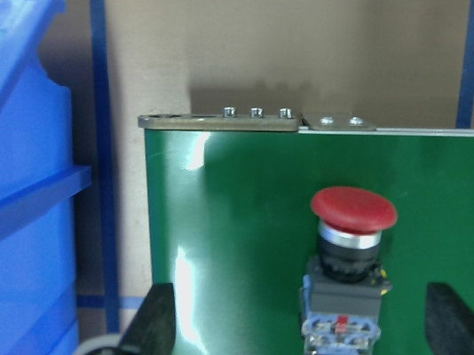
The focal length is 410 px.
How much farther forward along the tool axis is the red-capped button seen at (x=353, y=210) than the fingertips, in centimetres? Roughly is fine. 5
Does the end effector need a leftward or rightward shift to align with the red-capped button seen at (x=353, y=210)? right
